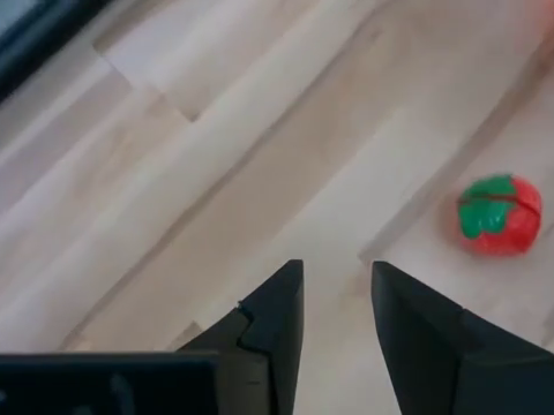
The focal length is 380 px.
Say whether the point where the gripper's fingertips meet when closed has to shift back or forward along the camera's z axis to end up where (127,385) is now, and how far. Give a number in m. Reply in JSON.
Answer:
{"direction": "back", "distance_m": 0.072}

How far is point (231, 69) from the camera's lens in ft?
0.804

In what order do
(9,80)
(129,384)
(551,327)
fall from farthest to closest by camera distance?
(9,80), (551,327), (129,384)

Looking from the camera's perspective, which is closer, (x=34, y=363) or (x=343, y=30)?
(x=34, y=363)

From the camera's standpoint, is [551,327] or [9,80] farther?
[9,80]

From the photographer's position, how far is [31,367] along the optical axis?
0.036 meters

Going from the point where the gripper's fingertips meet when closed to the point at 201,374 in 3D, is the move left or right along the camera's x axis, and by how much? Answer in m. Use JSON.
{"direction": "left", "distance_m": 0.025}

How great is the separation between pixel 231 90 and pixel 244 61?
0.021 meters

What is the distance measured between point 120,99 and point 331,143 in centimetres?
13.9

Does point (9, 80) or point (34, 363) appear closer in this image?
point (34, 363)

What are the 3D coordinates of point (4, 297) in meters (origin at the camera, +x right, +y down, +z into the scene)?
(-0.167, 0.056, 0.240)

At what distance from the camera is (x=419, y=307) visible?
73 mm

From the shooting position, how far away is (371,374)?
0.218 m

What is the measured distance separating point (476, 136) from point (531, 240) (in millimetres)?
75

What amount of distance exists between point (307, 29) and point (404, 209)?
0.133m

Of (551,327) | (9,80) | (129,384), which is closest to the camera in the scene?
(129,384)

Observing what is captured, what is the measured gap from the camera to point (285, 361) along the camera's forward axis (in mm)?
70

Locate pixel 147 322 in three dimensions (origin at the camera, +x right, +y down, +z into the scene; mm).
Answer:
(-78, 70, 231)

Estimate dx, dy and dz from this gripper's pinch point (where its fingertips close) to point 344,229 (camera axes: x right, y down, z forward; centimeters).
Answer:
(2.4, -0.6, 12.0)

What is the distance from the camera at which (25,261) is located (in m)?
0.241

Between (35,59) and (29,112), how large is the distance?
34 millimetres

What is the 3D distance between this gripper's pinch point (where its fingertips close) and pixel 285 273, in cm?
2.1

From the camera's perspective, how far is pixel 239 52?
0.807 feet

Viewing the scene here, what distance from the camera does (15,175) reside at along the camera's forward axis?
247mm

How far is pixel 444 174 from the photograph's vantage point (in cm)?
22.7

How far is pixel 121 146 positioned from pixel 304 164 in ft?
0.382

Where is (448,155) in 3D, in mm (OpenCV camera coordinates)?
(109, -33, 229)
